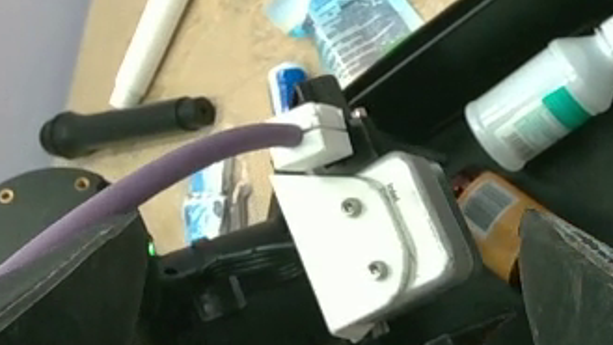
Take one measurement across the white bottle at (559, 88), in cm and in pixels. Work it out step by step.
True span ≈ 4.1 cm
Endpoints: (537, 56), (583, 122)
Apparent span = √((583 − 537)² + (122 − 56)²) = 80 px
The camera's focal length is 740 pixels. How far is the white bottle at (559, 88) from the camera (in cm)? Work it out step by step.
Distance = focal length × true span ÷ apparent span = 740 × 4.1 ÷ 80 = 37.9 cm
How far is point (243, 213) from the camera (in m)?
0.576
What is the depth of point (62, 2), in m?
0.890
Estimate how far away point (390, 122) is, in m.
0.446
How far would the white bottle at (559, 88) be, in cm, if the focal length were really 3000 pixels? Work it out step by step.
Distance = focal length × true span ÷ apparent span = 3000 × 4.1 ÷ 80 = 153.7 cm
